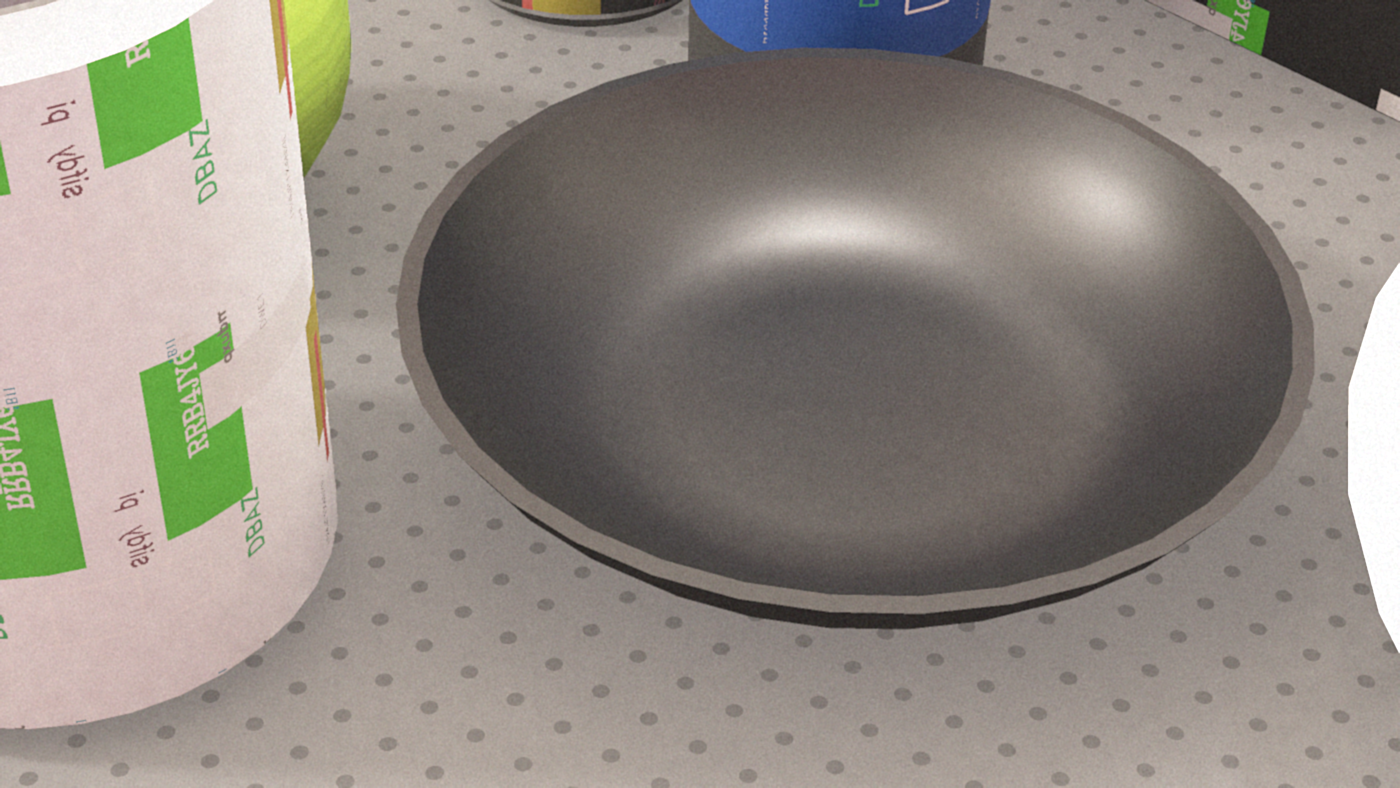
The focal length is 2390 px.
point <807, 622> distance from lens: 30 centimeters
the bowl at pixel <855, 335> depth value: 37 centimeters
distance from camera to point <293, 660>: 32 centimeters
